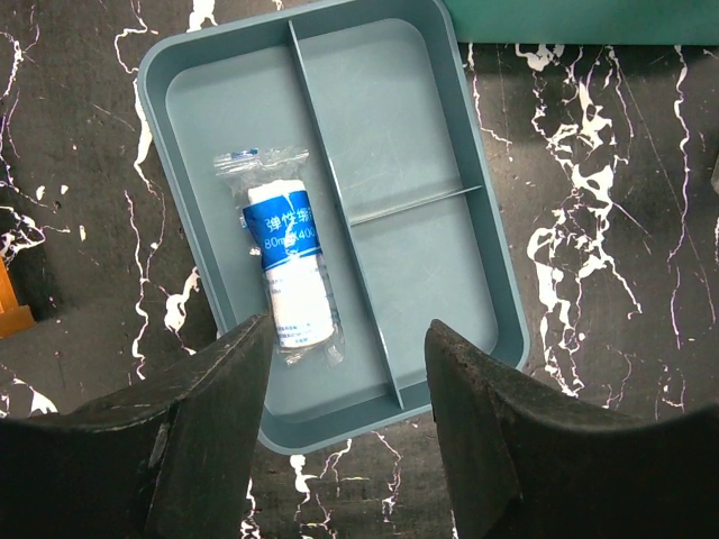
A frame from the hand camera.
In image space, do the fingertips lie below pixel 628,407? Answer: no
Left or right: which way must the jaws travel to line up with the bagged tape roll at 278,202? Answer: left
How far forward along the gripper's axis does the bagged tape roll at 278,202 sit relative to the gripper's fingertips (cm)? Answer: 8.3cm
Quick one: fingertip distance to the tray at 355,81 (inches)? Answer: 6.1in
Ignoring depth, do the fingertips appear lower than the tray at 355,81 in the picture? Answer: yes
